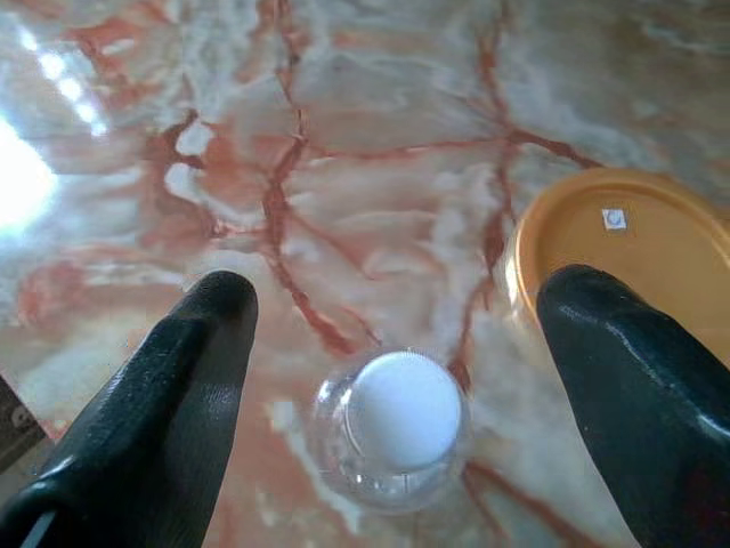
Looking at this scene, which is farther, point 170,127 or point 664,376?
point 170,127

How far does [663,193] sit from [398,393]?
0.712 ft

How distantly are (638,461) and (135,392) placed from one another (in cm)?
7.3

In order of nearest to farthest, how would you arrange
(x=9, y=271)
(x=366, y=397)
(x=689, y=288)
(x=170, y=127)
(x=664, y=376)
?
1. (x=664, y=376)
2. (x=366, y=397)
3. (x=689, y=288)
4. (x=9, y=271)
5. (x=170, y=127)

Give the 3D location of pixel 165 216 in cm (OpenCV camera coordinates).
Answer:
(-13.1, -3.5, 29.5)

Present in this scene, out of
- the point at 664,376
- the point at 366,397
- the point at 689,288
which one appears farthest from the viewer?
the point at 689,288

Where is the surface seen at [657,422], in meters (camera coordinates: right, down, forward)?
(0.040, 0.021, 0.064)

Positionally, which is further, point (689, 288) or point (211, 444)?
point (689, 288)

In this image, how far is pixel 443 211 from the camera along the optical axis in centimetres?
30.8

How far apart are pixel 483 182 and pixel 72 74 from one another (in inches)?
12.47

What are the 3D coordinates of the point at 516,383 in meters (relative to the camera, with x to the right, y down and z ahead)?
(0.083, 0.064, 0.260)

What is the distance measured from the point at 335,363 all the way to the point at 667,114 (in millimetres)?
328

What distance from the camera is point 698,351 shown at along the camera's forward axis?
0.07m

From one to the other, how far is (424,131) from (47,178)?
0.857ft

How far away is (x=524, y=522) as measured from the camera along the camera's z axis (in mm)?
229

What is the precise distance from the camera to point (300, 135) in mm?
330

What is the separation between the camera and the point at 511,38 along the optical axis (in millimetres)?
391

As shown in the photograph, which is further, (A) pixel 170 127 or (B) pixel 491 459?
(A) pixel 170 127

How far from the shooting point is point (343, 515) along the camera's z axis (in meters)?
0.23

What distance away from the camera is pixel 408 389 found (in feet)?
0.39

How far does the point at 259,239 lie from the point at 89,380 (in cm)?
12.3

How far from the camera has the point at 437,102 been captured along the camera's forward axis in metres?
0.35

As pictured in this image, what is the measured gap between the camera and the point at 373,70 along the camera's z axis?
0.36 m
